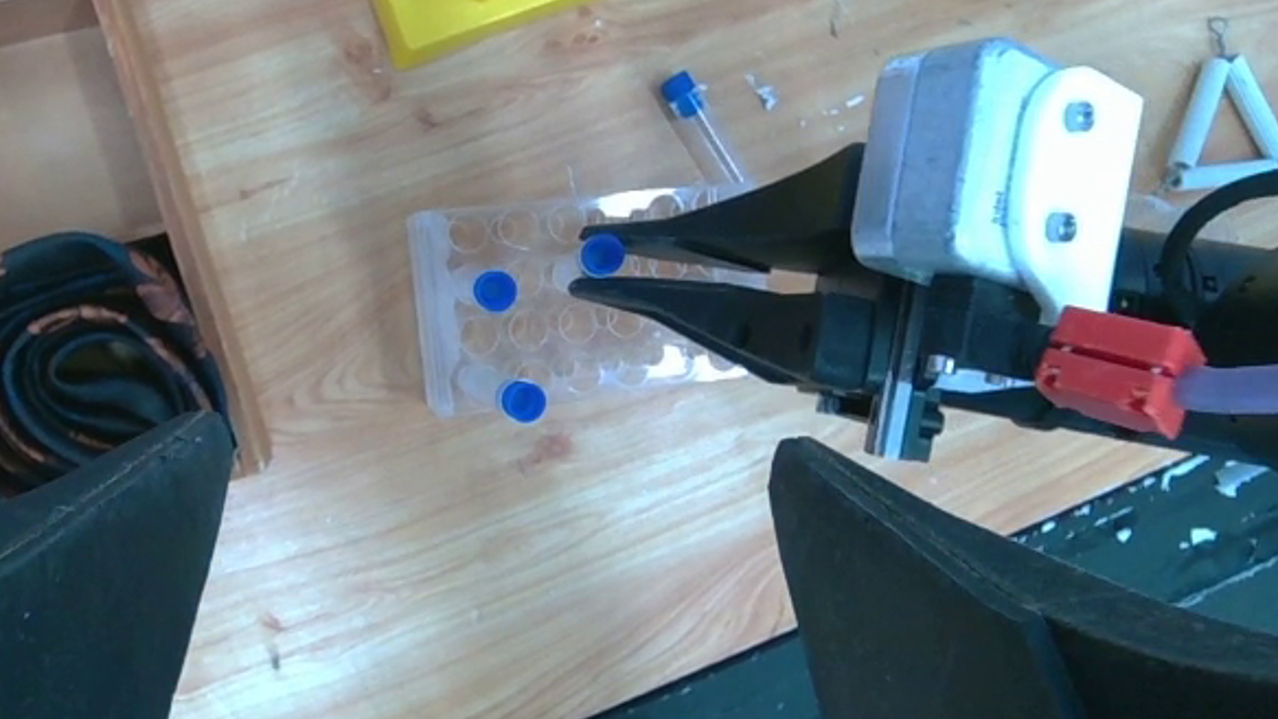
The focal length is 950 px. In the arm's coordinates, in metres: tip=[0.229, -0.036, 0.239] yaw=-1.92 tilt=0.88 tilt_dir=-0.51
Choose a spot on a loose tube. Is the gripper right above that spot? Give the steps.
Loose tube: pixel (689, 117)
Spot straight below the gripper: (394, 361)
Gap right in the image ≈ 0.116 m
Gap up in the image ≈ 0.101 m
Image right, in the arm's axes = (cos(yaw), sin(yaw)) = (cos(-1.92), sin(-1.92)) = (-0.342, -0.940)
Image up, in the arm's axes = (-sin(yaw), cos(yaw)) = (0.940, -0.342)
Move = gap right × image right + gap up × image up = 0.116 × (-0.342, -0.940) + 0.101 × (0.940, -0.342) = (0.055, -0.144) m
Target = tip + move = (0.229, -0.036) + (0.055, -0.144) = (0.284, -0.180) m
Distance to move = √(0.055² + (-0.144)²) = 0.154 m
Lined up (within 0.02 m)? 0.154 ≥ 0.02, so no
